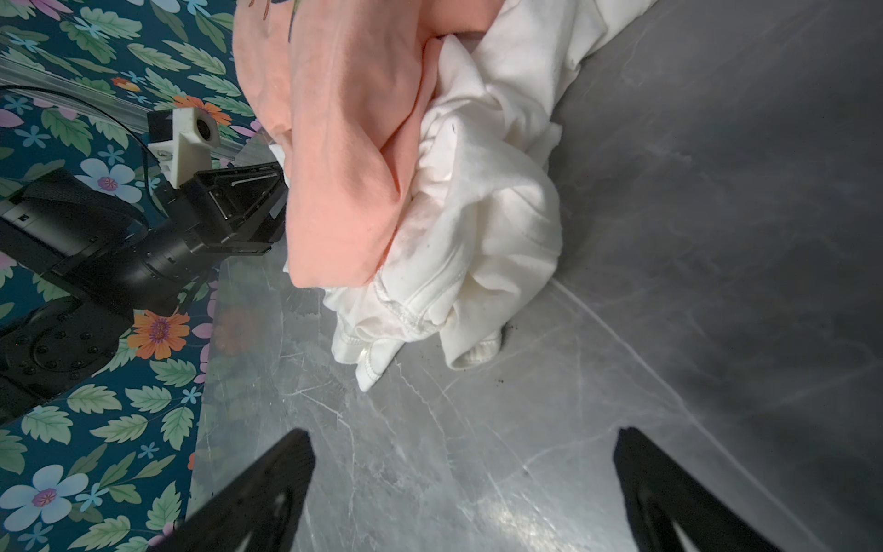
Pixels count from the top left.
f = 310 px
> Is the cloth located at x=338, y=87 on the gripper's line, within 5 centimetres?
No
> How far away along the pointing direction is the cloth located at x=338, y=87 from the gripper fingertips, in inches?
3.1
